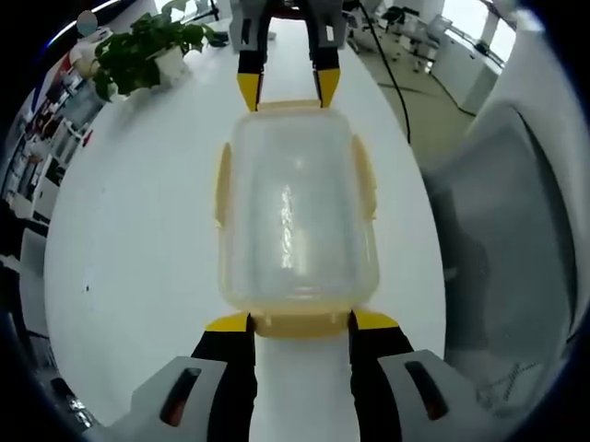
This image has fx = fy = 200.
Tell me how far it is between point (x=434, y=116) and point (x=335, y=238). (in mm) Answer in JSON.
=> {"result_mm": 1957}
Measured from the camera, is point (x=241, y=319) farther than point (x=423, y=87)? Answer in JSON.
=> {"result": false}
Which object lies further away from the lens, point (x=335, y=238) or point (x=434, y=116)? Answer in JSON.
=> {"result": "point (x=434, y=116)"}
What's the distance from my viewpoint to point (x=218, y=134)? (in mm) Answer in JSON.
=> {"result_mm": 273}
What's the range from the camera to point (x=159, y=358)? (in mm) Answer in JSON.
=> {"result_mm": 163}
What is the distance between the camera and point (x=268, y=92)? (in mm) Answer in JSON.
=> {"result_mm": 306}
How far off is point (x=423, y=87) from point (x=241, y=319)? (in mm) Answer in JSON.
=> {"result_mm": 2548}
